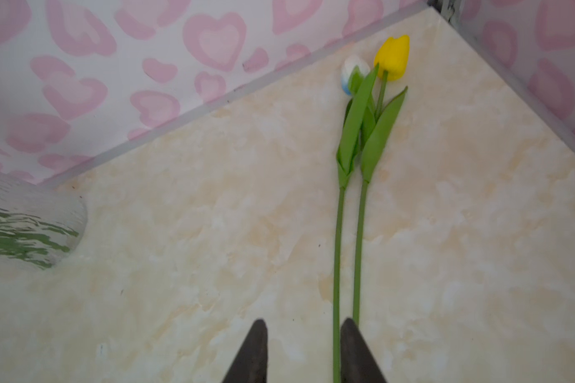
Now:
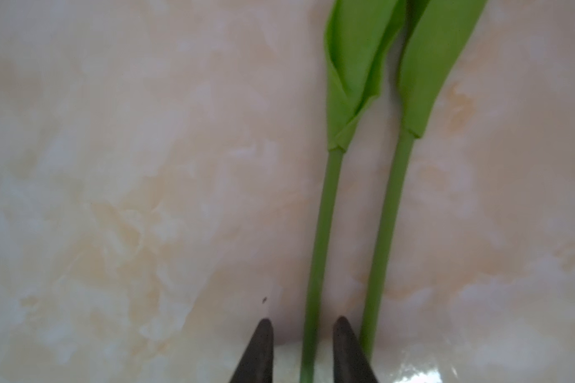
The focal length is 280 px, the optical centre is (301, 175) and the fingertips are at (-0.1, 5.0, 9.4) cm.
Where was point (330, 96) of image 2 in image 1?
[338, 172]
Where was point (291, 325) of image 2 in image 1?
[330, 254]
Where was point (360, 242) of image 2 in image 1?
[354, 220]
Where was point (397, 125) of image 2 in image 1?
[363, 181]
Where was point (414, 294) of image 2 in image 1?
[376, 238]
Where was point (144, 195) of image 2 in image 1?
[276, 211]
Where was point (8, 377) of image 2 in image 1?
[216, 286]
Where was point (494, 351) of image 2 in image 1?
[411, 257]
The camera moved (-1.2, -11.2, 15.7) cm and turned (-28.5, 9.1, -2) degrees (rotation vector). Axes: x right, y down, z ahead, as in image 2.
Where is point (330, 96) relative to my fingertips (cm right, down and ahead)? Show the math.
Match in image 1: (338, 172)
Lens distortion: small, but non-square pixels can throw off triangulation
Depth: about 8.6 cm
Right of the camera = (x - centre x) * depth / focal length = (330 - 301) * 8.6 / 280 = 0.9 cm
Down from the camera = (y - centre y) * depth / focal length = (96 - 175) * 8.6 / 280 = -2.4 cm
From the fingertips = (right, down, depth) - fingertips = (0.9, -2.4, 8.6) - (-0.1, 5.0, 9.4) = (1.0, -7.4, -0.8) cm
If I closed now, would that point be between the fingertips? no
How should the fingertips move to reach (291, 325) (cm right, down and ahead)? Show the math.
Match in image 1: (330, 254)
Lens distortion: small
Corrected for the turn = (330, 254) rotated by (28.5, -9.1, 2) degrees = (284, 112)
Parallax in y = 112 - 325 = -213 px
Pixels from centre = 112 - 175 = -63 px
Depth = (focal length * move down - pixels from centre * move ahead) / parallax = (280 * (-11.2) - (-63) * 15.7) / (-213) = (-3136 - (-989.1)) / (-213) = -2146.9 / (-213) = 10.1 cm
Right of the camera: about -0.3 cm
Down from the camera: about 5.0 cm
From the fingertips = (right, down, depth) - fingertips = (-0.3, 5.0, 10.1) - (-0.1, 5.0, 9.4) = (-0.2, 0.0, 0.7) cm
If I closed now, would that point be between the fingertips? maybe
